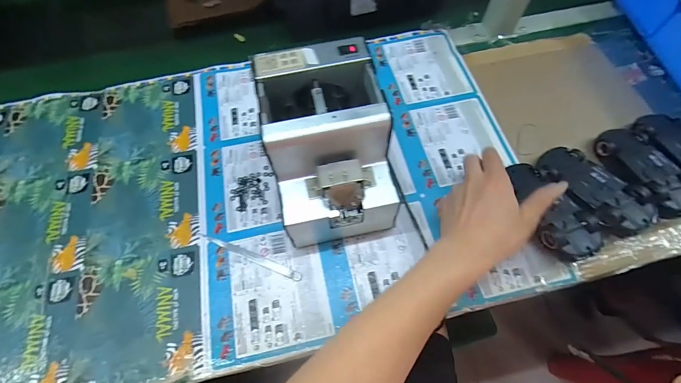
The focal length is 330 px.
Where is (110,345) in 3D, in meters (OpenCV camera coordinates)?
(-0.254, 0.170, 0.361)

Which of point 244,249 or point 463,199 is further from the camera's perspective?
point 244,249

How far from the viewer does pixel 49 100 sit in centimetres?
51.7

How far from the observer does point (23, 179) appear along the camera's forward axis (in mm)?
457

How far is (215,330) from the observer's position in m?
0.366

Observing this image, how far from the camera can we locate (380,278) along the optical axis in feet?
1.263

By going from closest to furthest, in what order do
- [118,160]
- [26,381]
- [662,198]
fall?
[26,381], [662,198], [118,160]

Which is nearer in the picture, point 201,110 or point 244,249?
point 244,249

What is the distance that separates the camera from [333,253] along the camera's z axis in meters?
0.403

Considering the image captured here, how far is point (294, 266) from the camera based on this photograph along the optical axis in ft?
1.297

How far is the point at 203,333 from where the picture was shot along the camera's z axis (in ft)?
1.196

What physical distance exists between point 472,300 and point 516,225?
4.10 inches

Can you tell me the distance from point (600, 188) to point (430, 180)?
0.659 ft

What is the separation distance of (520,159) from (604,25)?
37.9 centimetres

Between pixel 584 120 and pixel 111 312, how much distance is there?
0.676 m

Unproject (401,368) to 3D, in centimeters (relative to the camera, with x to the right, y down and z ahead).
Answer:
(5.2, 15.0, 27.8)

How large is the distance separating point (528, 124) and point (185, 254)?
1.693 feet

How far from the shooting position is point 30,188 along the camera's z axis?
0.450 m

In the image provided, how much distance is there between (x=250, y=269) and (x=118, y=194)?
0.220 metres

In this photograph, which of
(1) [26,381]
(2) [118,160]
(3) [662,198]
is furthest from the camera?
(2) [118,160]

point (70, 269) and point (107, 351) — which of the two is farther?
point (70, 269)

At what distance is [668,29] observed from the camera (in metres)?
0.516

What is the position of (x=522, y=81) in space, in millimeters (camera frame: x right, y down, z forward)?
(292, -176, 526)
